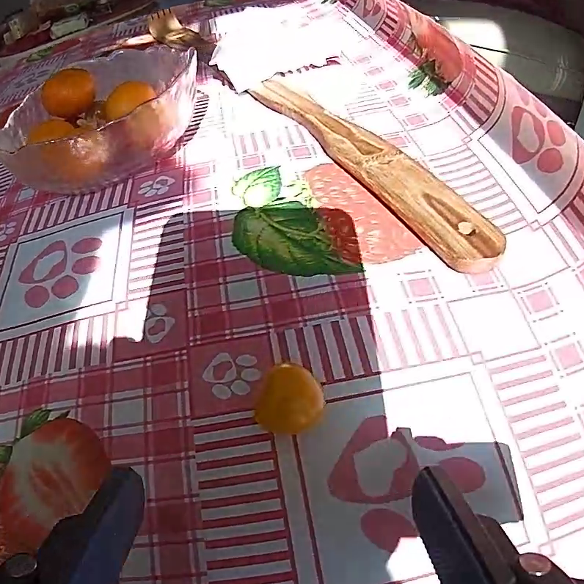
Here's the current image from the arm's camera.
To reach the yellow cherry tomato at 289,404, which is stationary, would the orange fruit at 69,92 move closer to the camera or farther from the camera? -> closer
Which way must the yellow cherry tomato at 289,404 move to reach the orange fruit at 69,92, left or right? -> left
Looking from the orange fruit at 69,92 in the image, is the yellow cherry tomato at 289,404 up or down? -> down
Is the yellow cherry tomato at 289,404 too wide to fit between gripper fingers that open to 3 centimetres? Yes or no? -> no
